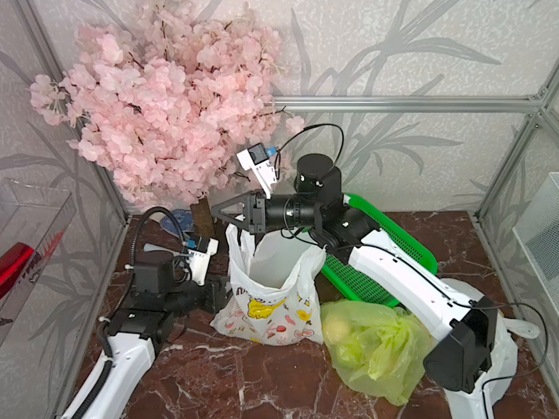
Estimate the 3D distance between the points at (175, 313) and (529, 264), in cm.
77.3
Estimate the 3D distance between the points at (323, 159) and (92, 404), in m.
0.463
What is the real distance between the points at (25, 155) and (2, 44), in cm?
21.7
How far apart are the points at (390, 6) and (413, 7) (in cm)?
5.1
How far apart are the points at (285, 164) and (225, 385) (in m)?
0.530
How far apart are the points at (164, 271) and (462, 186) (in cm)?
98.5
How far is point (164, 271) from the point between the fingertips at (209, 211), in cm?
12.7
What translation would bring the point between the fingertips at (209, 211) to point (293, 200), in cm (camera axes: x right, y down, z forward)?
14.8, -1.6, -2.6
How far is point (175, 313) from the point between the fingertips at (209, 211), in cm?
18.9
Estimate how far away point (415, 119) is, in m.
1.029
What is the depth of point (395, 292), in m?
0.563
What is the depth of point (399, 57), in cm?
90.3
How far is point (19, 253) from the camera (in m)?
0.670
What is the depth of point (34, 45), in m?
0.829
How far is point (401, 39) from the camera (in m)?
0.870
